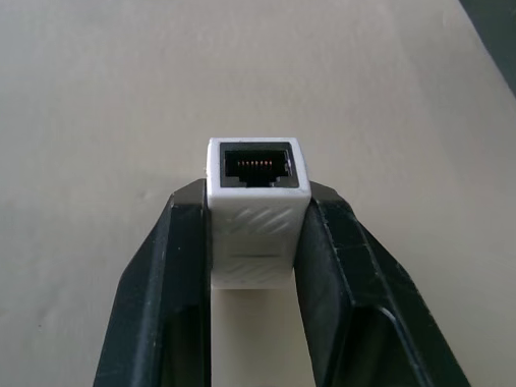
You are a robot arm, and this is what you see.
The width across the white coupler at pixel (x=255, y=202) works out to 0.019 m.
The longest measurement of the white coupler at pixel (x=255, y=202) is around 0.036 m.
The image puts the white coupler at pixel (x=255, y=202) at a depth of 0.079 m.
